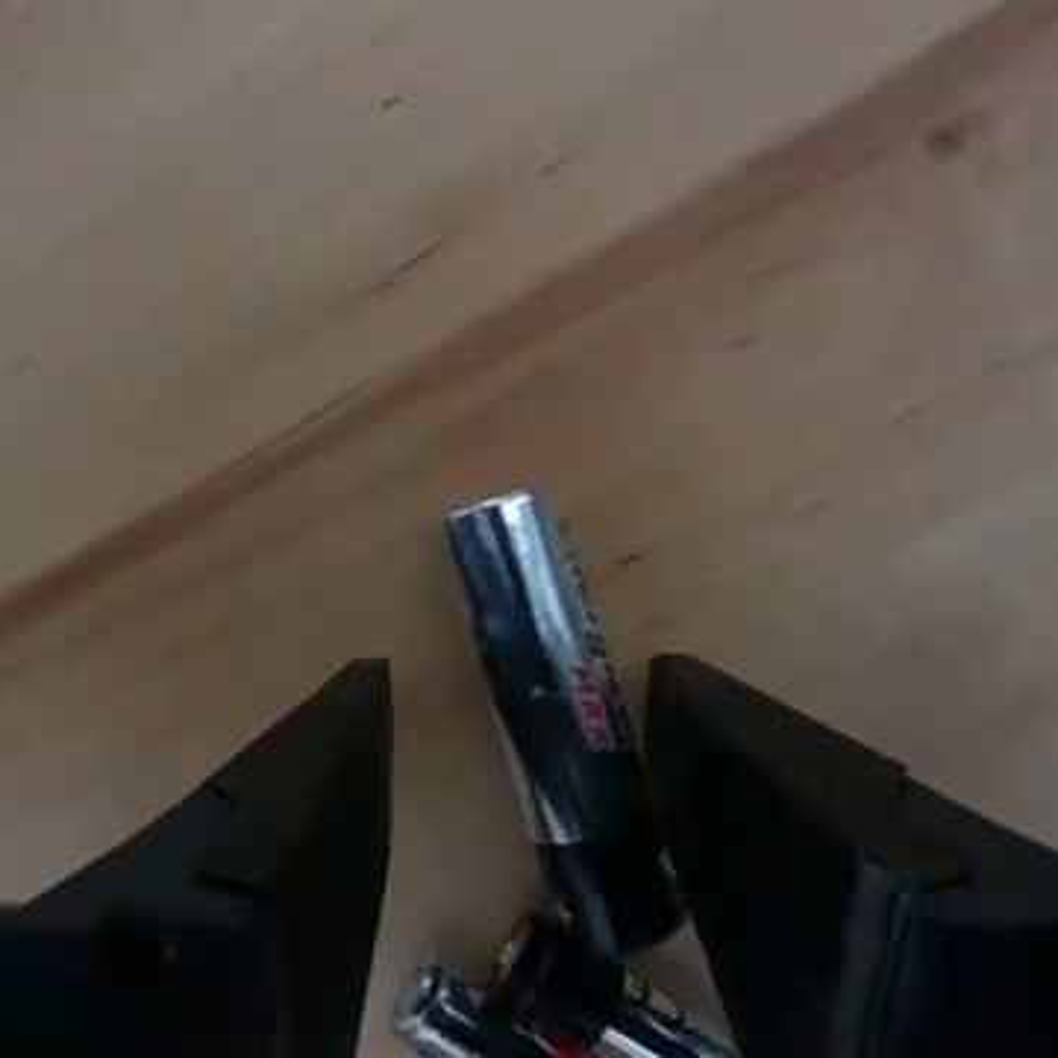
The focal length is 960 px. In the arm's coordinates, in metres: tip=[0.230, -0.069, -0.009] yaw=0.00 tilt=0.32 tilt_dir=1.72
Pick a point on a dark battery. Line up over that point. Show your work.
Dark battery: pixel (577, 762)
Going straight down, the gripper lands at: (511, 703)
Error right in the image ≈ 0.007 m
Error up in the image ≈ -0.005 m
Image right, in the arm's axes = (cos(yaw), sin(yaw)) = (cos(0.00), sin(0.00)) = (1.000, 0.000)
Image up, in the arm's axes = (-sin(yaw), cos(yaw)) = (0.000, 1.000)
Move = error right * image right + error up * image up = 0.007 * (1.000, 0.000) + (-0.005) * (0.000, 1.000) = (0.007, -0.005) m
Goal = tip + move = (0.230, -0.069) + (0.007, -0.005) = (0.237, -0.074) m
Distance to move = sqrt(0.007^2 + (-0.005)^2) = 0.009 m
Lined up before the move (within 0.02 m)? 0.009 < 0.02, so yes
